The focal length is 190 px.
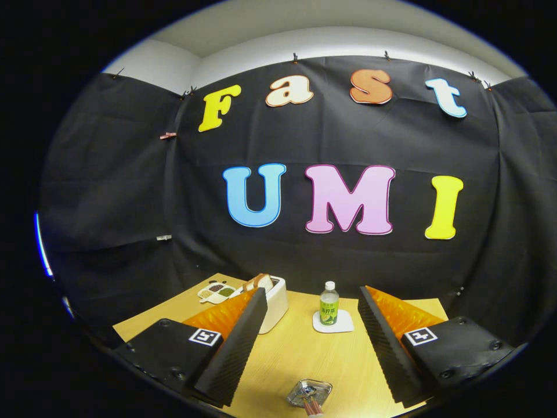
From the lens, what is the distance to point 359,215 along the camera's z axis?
0.699 metres

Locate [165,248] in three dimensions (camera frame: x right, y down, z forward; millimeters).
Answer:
(-783, 283, 1099)

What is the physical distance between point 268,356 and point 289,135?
0.944 meters

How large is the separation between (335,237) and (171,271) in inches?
43.42

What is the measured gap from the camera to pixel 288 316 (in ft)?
2.060

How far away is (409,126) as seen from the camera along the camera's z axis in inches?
22.23

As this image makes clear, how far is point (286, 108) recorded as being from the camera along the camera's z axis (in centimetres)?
76.3

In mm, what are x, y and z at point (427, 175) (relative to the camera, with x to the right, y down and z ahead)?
(572, -162, 565)

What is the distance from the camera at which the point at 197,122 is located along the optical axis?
0.999 m

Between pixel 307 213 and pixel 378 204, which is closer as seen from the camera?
pixel 378 204

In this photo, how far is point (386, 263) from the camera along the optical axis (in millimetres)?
677

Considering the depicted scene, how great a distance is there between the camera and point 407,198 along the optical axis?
0.613 metres

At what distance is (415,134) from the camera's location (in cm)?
56.1

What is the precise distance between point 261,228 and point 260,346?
585 millimetres

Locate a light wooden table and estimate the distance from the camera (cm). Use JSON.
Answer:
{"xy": [294, 354], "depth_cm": 40.0}

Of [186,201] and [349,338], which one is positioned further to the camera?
[186,201]

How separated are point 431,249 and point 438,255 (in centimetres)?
5.2

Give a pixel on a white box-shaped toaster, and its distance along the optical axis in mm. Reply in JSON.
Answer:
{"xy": [275, 303], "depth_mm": 568}

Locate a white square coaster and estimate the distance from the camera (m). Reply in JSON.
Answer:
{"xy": [334, 323], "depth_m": 0.511}

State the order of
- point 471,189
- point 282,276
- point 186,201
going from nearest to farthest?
point 471,189 < point 282,276 < point 186,201

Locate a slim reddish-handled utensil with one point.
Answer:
(314, 407)
